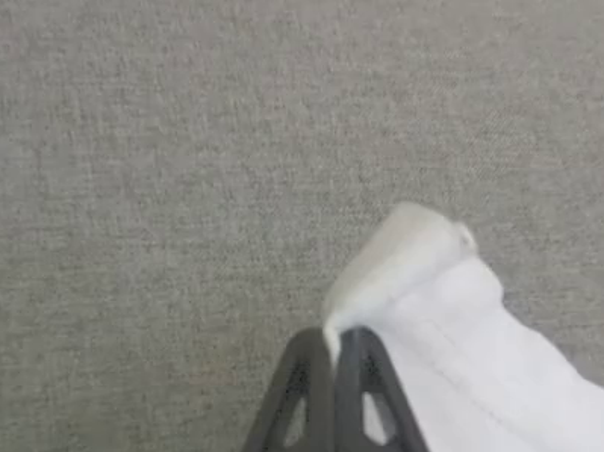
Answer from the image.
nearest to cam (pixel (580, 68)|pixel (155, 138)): pixel (155, 138)
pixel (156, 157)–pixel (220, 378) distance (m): 0.050
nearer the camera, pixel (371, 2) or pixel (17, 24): pixel (17, 24)
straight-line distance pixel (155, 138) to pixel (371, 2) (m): 0.076
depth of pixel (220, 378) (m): 0.146
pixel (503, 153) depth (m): 0.192
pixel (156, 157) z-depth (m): 0.163
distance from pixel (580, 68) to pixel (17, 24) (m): 0.150
